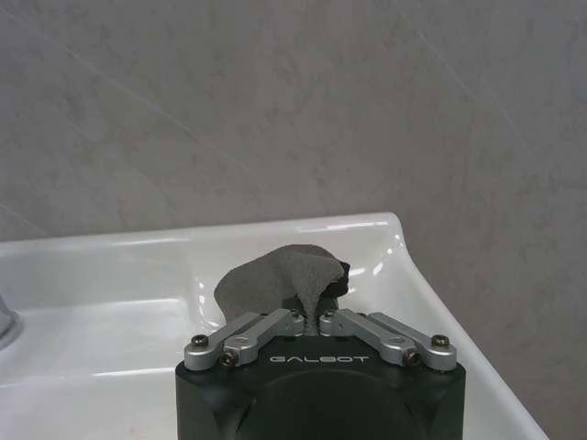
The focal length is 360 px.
Question: what depth is the spot at [60, 79] at
(Unit: m) Number only.
Answer: 0.303

Question: What's the distance to the spot at [338, 233] from the camera position? (Unit: m) Number only.
Answer: 0.364

Question: Which is nearer to the camera, would you say: the spot at [100, 38] or the spot at [169, 231]?
Answer: spot at [100, 38]

Question: How far back from the lens is the spot at [382, 148]? (Unit: m) Number only.
Answer: 0.359

Question: Between the spot at [100, 38] and the spot at [338, 233], what's the distance? (Unit: m) Number only.
Answer: 0.273

Question: Range to the spot at [248, 70]? (Unit: m) Number only.
Answer: 0.315

Question: How far away from the viewer does the spot at [256, 70] sit? (Unit: m) Number only.
Answer: 0.316

